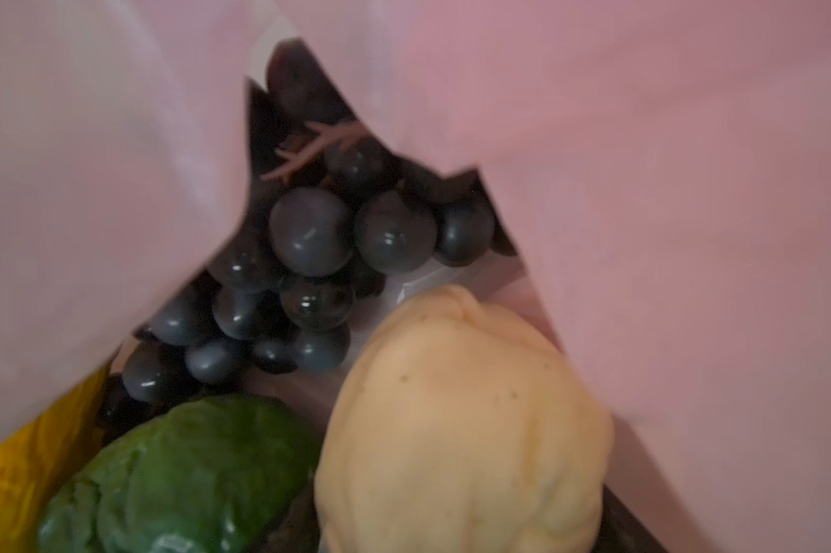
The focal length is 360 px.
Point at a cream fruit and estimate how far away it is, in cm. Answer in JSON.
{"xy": [464, 428], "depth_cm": 6.7}
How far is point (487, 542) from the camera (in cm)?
6.5
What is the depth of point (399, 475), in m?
0.066
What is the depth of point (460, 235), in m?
0.086
